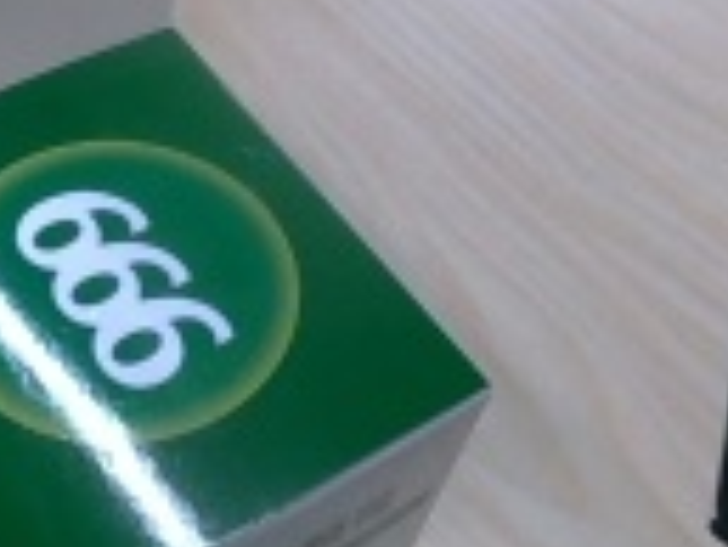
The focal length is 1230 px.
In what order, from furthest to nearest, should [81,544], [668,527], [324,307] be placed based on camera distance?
[668,527] → [324,307] → [81,544]

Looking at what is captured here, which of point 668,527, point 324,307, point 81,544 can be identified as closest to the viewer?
point 81,544

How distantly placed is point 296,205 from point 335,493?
0.047m

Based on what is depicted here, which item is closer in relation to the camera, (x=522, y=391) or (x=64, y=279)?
(x=64, y=279)

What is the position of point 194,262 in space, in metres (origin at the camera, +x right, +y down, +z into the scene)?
(-0.025, -0.002, 0.180)

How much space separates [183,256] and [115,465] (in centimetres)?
3.5

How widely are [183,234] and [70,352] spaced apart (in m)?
0.026

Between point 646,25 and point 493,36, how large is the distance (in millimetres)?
41

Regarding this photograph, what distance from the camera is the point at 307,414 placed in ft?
0.556

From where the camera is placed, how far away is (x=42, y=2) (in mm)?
247

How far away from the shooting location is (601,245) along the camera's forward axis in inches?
11.45

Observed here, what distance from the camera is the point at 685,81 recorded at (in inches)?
12.79

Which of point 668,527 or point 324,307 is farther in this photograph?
point 668,527

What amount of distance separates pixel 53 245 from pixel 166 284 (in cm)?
1.8

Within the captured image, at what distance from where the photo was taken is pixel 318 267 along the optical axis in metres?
0.184

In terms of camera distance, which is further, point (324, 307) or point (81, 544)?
point (324, 307)

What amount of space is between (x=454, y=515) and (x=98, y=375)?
0.334 feet

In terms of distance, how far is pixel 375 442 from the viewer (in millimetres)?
169

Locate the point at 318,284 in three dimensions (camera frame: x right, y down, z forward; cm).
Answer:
(-0.7, 0.2, 18.2)

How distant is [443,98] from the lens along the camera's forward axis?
31.1 centimetres

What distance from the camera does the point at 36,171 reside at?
18.5 centimetres

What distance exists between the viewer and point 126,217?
0.183 metres

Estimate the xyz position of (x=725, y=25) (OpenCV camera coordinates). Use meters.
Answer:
(0.092, -0.065, 0.338)
